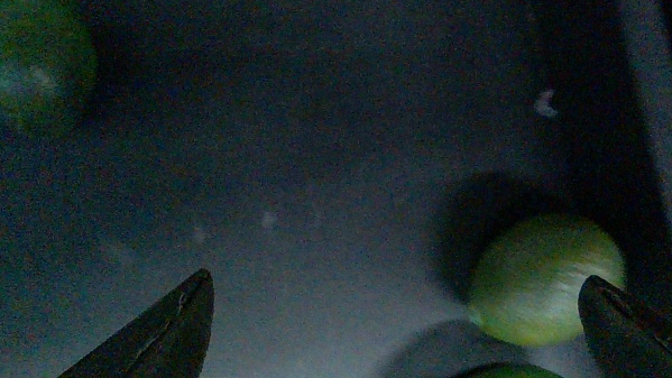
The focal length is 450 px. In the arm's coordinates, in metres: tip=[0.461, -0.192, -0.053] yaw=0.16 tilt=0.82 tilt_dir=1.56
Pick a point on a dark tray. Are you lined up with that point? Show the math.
Dark tray: pixel (315, 128)
Spot straight below the gripper: (320, 305)
Error right in the image ≈ -0.008 m
Error up in the image ≈ 0.100 m
Image right, in the arm's axes = (cos(yaw), sin(yaw)) = (cos(0.16), sin(0.16)) = (0.987, 0.159)
Image up, in the arm's axes = (-sin(yaw), cos(yaw)) = (-0.159, 0.987)
Move = error right × image right + error up × image up = -0.008 × (0.987, 0.159) + 0.100 × (-0.159, 0.987) = (-0.024, 0.097) m
Target = tip + move = (0.461, -0.192) + (-0.024, 0.097) = (0.437, -0.095) m
Length of the move = √((-0.024)² + 0.097²) = 0.100 m
Lined up (within 0.02 m)? 0.100 ≥ 0.02, so no
